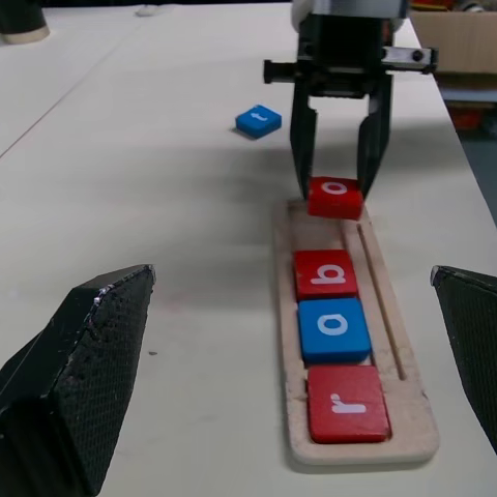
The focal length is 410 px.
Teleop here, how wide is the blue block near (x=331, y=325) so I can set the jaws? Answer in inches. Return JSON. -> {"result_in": 1.2}
